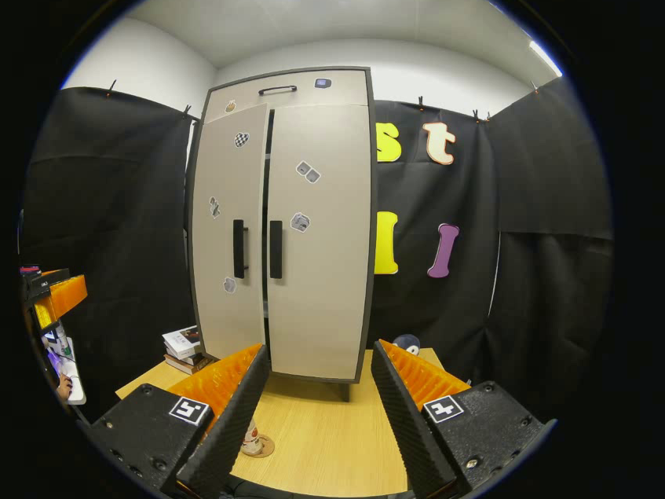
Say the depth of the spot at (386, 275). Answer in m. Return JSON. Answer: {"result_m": 1.137}
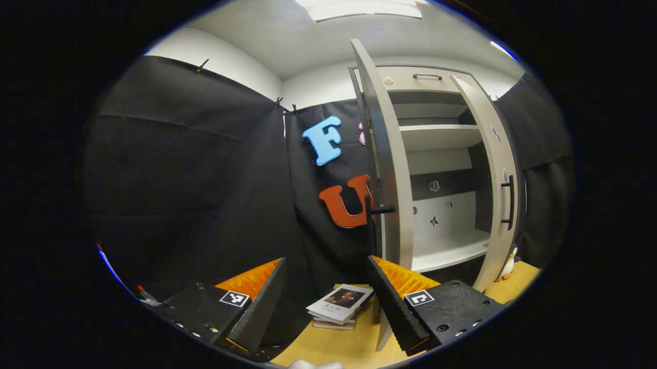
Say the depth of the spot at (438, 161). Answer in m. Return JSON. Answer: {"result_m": 0.576}
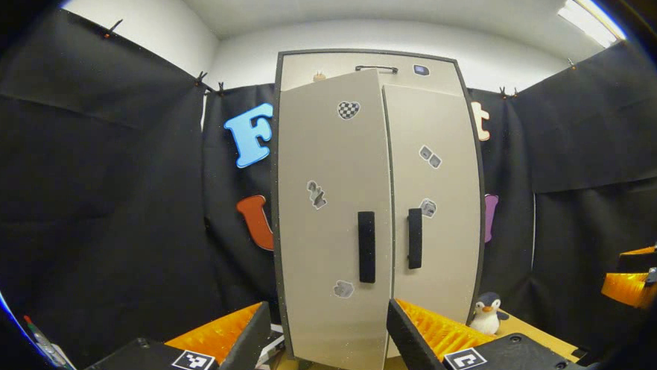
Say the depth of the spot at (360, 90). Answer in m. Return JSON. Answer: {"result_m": 0.448}
